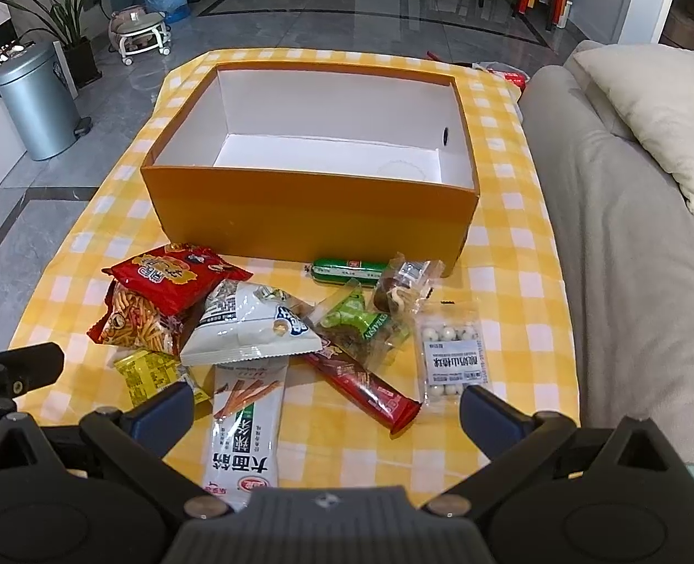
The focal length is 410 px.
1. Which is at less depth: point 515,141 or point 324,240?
Point 515,141 and point 324,240 differ in depth, and the closer of them is point 324,240.
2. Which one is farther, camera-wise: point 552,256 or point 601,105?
Comparing point 552,256 with point 601,105, the object at greater depth is point 601,105.
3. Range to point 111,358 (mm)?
Measured from the camera, point 111,358 is 338 mm away.
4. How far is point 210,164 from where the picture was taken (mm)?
Along the camera's viewing axis, point 210,164 is 488 mm out.
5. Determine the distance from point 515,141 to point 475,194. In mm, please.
The vector from point 515,141 to point 475,194 has a length of 322 mm.
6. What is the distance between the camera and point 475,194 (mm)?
From the lens, point 475,194 is about 317 mm away.
